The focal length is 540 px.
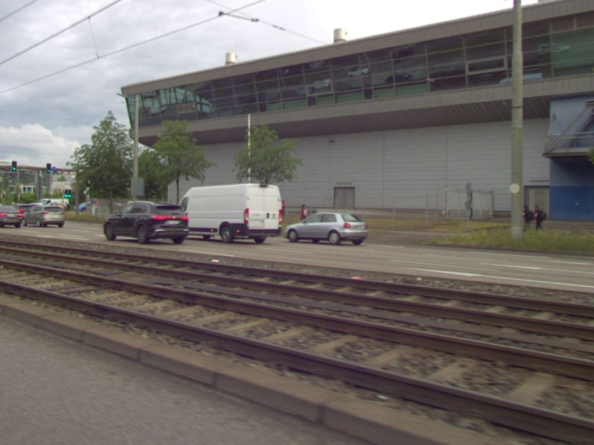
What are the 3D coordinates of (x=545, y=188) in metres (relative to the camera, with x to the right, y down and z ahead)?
(19.47, -2.69, 44.58)

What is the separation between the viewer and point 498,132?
46372mm

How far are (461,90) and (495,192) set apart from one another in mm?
8869

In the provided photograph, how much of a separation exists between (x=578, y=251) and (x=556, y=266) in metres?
7.52

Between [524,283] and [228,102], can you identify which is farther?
[228,102]

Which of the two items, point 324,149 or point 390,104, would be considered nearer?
point 390,104

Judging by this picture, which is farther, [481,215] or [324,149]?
[324,149]

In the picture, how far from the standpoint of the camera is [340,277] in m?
11.3

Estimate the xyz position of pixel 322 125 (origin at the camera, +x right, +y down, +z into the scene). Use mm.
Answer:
(2418, -9079, 52109)

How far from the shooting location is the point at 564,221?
1601 inches

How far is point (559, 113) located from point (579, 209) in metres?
6.82

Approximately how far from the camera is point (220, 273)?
482 inches

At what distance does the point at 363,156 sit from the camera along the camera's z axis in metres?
53.3

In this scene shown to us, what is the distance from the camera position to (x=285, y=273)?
11.2m

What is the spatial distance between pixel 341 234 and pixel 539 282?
40.7 ft

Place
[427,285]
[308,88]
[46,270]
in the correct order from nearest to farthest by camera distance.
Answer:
[427,285] < [46,270] < [308,88]

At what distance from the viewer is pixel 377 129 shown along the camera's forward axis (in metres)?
50.9

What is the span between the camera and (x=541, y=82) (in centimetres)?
4032

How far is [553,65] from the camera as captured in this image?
3994 centimetres

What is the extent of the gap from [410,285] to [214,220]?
14.3 meters

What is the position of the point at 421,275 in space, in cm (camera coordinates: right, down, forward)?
(266, 110, 1207)

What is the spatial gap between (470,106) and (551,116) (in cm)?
582

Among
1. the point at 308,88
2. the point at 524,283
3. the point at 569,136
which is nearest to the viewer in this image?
the point at 524,283
